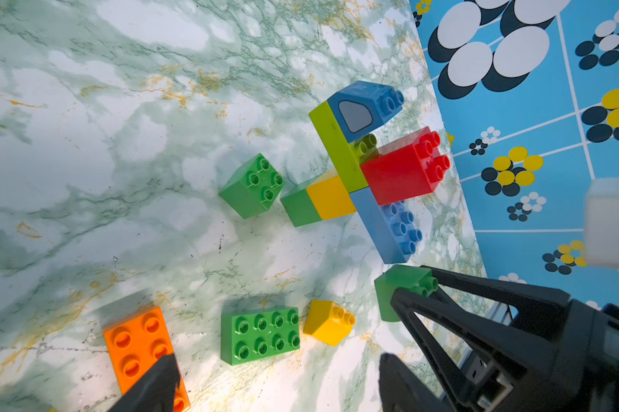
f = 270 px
### If the camera image were flipped horizontally, on which side of the orange brick @ <138, 340> would the yellow brick @ <330, 322> appear, right or left?
A. left B. right
A

### Which is horizontally closer to the left edge of the image, the green brick @ <259, 334> or the orange brick @ <138, 340>?
A. the green brick B. the orange brick
B

